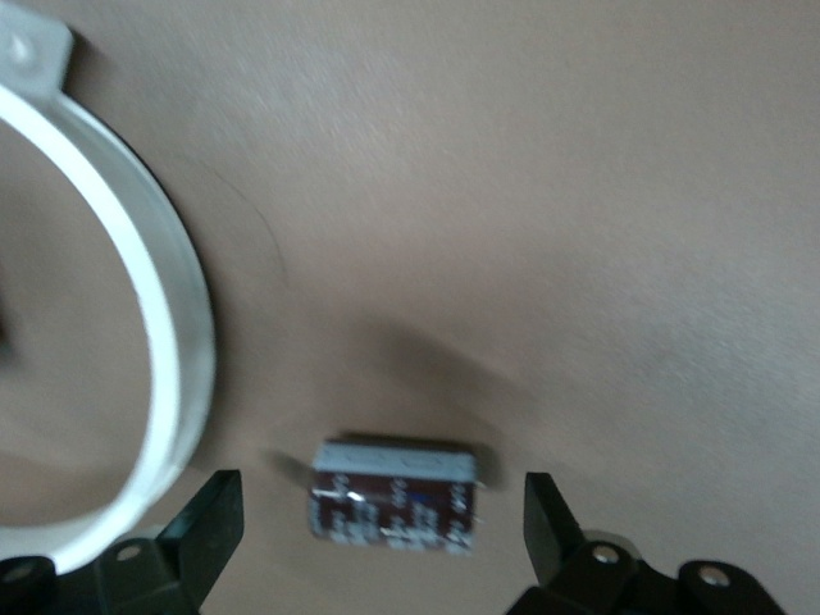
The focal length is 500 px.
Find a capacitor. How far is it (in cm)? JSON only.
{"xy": [400, 496], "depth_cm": 13.9}
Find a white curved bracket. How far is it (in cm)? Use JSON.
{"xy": [137, 217], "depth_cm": 13.1}
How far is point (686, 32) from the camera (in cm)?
13.0
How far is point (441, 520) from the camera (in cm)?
13.9
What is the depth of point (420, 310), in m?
0.151
